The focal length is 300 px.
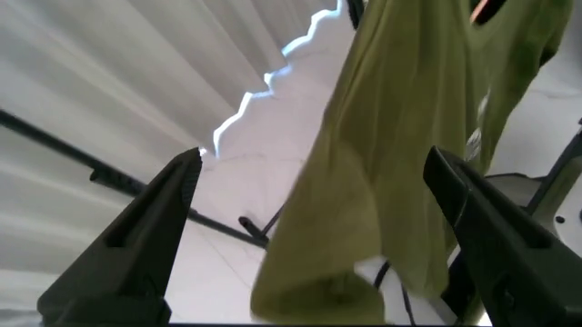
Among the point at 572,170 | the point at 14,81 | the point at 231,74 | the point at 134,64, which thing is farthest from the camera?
the point at 231,74

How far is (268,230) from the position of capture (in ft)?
3.899

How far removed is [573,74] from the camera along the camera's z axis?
998 mm

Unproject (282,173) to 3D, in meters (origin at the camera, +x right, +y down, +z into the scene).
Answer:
(-0.027, 0.036, 1.294)

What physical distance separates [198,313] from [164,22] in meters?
1.121

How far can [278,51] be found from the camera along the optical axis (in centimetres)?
148.2

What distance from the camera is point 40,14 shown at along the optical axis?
33.67 inches

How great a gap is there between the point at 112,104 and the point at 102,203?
43.3 cm

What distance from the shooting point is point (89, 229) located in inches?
50.76

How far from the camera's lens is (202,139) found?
1.480 metres

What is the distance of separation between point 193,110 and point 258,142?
0.337 m

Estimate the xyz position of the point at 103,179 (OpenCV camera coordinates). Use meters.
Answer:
(-0.345, 0.027, 0.548)

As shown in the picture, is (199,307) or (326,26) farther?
(326,26)

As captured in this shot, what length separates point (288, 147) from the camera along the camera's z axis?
52.77 inches

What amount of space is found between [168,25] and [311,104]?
2.209 feet

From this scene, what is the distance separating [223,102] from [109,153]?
550 mm

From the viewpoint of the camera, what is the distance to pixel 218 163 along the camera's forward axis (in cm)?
146.7

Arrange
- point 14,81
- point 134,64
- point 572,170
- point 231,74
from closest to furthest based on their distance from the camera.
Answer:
point 572,170, point 14,81, point 134,64, point 231,74

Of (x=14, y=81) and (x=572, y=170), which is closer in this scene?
(x=572, y=170)

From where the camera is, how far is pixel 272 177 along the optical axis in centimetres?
130.4

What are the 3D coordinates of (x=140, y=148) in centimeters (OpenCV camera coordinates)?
(-64.3, -7.1, 128.4)

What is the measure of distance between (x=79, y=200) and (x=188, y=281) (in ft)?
1.818

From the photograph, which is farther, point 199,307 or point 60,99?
point 199,307
